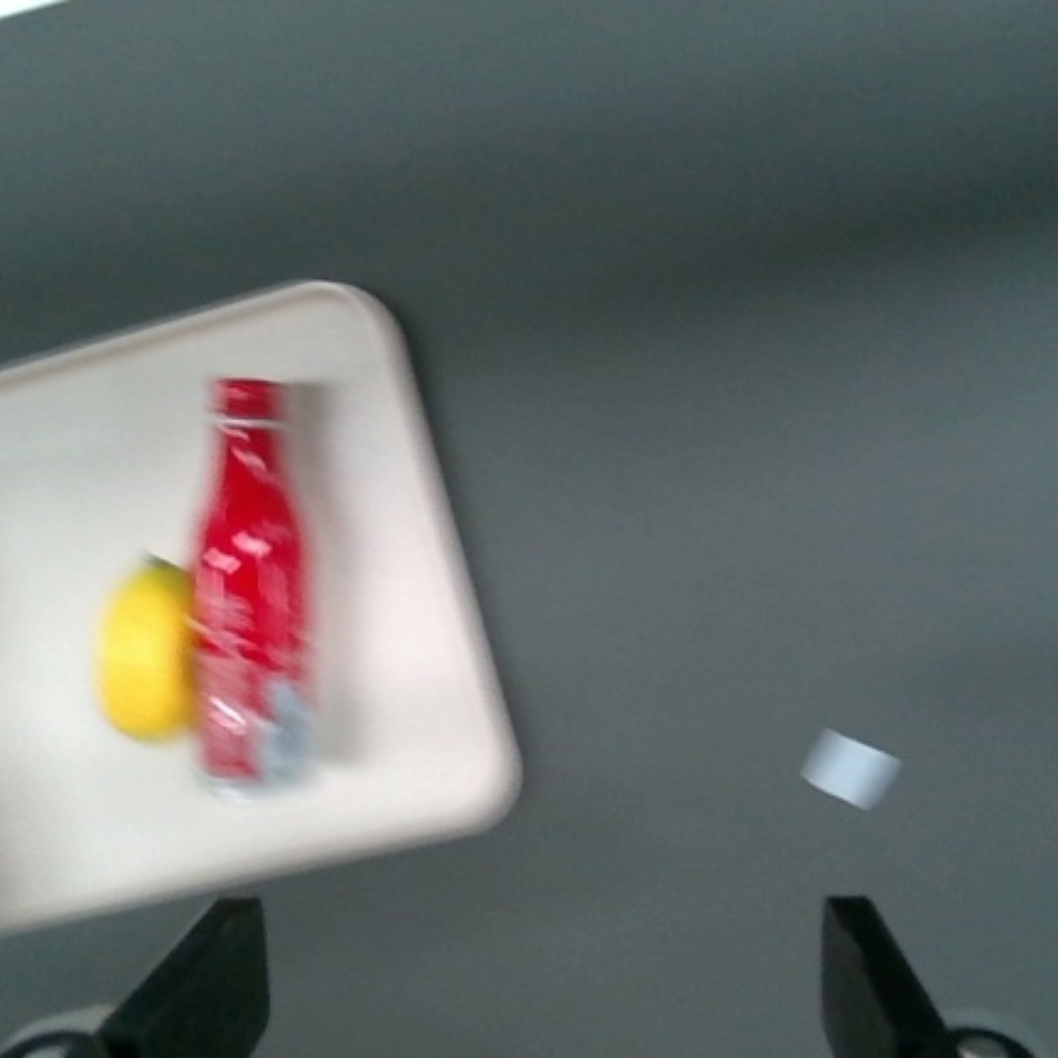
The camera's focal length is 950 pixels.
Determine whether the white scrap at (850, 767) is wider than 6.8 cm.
no
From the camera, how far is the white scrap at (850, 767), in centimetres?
Around 45.6 cm.
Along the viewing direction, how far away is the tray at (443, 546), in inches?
It's about 17.5 in away.
